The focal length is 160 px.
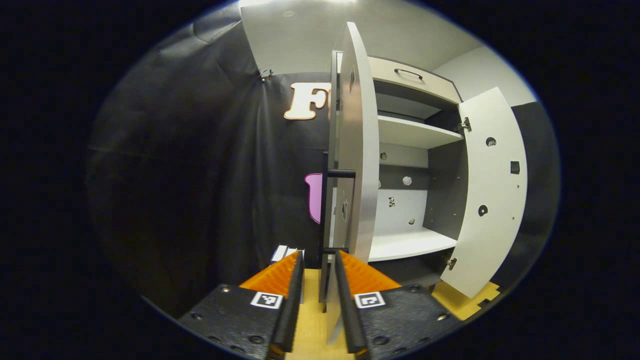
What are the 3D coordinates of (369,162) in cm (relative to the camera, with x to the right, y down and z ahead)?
(3.9, -1.7, 12.0)

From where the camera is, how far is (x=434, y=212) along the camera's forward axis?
54.1 centimetres

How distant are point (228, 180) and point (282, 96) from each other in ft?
1.94

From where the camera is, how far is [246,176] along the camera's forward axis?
2.421ft

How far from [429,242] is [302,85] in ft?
3.42

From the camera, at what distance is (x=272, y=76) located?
0.74 metres

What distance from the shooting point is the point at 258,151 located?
76.7 cm

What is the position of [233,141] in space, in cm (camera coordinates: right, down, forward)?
(-42.0, -22.4, 68.1)

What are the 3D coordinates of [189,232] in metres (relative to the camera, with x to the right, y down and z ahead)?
(-0.489, 0.216, 0.422)

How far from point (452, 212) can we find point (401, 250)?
0.870ft

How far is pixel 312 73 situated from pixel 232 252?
122.6cm

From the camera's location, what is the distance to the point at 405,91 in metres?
0.39

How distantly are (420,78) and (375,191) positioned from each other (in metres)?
0.54

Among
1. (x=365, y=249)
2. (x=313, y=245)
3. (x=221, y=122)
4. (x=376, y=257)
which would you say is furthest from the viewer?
(x=313, y=245)

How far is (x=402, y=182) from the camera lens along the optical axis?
602 millimetres

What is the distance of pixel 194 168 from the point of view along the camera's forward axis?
1.585ft

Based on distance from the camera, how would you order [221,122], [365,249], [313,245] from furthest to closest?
[313,245], [221,122], [365,249]

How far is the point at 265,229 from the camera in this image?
798 millimetres

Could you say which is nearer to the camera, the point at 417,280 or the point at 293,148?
the point at 417,280

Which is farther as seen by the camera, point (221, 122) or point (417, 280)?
point (221, 122)

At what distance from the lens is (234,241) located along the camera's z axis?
66.7 centimetres

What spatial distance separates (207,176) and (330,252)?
0.64 m
